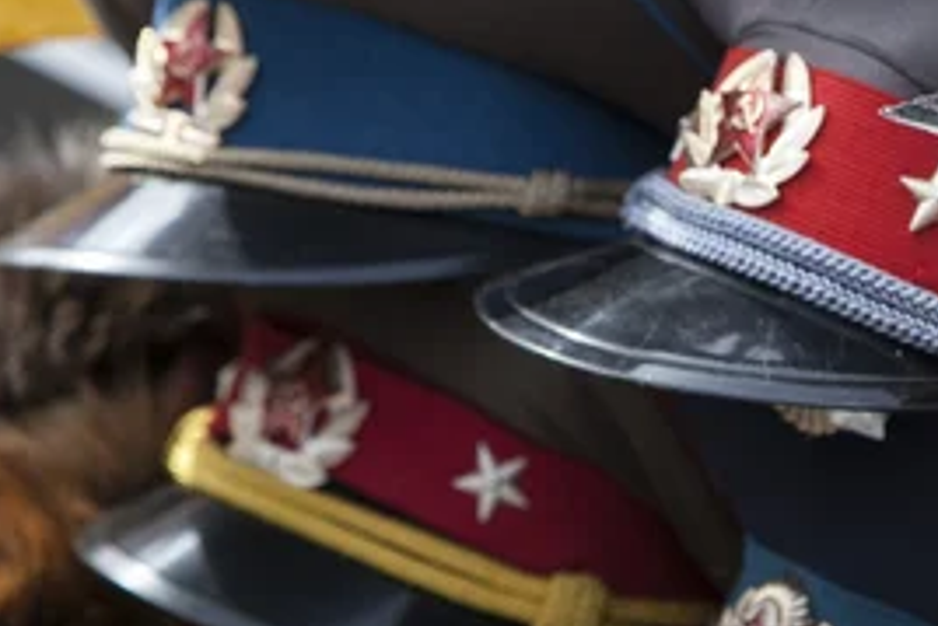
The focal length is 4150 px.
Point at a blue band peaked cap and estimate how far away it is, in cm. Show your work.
Location: (383, 117)
Edge pixels: (138, 68), (649, 166)
Size in the image = sqrt((649 - 138)**2 + (166 - 68)**2) = 520 px
Actual size ~ 16.0 cm
Depth = focal length * actual size / size in the image = 4150 * 16.0 / 520 = 127.7 cm
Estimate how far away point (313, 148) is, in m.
1.275
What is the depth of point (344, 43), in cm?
127.6
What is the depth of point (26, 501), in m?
1.439
